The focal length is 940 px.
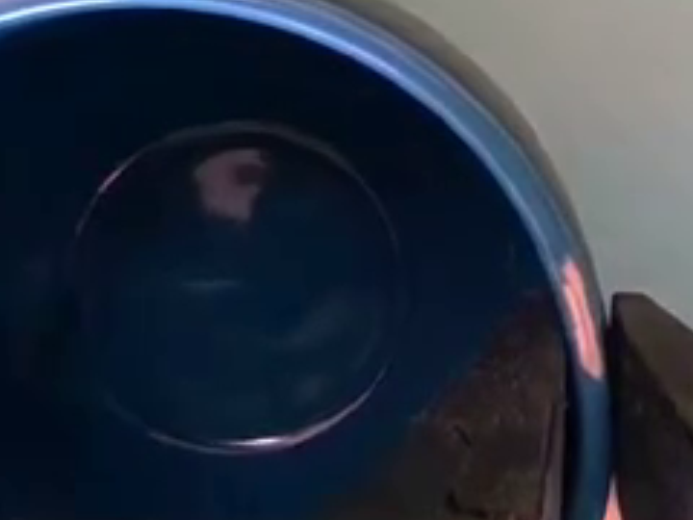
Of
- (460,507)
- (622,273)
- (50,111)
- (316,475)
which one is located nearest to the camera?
(460,507)

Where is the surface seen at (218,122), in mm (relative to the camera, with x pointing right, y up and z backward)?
(-19, 21, -148)

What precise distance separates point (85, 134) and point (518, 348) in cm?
7.7

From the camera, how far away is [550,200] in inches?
3.34

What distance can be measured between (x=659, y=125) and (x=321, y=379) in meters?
0.119

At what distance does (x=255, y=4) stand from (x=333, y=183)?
0.068 metres

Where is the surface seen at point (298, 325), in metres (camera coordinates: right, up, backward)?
(-0.007, -0.010, -0.152)

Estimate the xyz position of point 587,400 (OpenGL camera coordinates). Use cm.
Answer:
(2.2, -1.3, -8.5)

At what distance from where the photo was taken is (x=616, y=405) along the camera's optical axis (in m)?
0.088

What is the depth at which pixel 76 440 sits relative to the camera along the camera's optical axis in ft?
0.479

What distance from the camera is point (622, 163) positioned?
227 mm

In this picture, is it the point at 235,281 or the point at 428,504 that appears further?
the point at 235,281

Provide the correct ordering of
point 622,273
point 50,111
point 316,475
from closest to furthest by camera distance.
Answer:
point 50,111
point 316,475
point 622,273

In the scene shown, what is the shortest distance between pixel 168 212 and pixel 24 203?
0.070 feet

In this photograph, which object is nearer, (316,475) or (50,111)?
(50,111)

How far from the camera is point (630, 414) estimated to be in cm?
8.3

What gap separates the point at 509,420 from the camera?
73 millimetres

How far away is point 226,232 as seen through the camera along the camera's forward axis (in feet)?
0.497

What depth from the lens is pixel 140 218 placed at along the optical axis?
0.151m

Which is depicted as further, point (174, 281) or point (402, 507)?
point (174, 281)

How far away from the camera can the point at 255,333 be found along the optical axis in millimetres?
153

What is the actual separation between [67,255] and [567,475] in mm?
91
